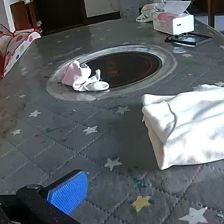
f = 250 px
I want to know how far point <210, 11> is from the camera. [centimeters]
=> About 219.3 centimeters
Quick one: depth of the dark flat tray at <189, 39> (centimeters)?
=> About 67.7 centimeters
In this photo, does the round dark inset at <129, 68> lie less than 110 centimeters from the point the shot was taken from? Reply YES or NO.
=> YES
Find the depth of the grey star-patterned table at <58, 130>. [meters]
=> About 0.416 meters
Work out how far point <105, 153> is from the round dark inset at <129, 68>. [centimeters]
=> About 30.4 centimeters
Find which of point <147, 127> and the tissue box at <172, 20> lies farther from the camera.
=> The tissue box at <172, 20>
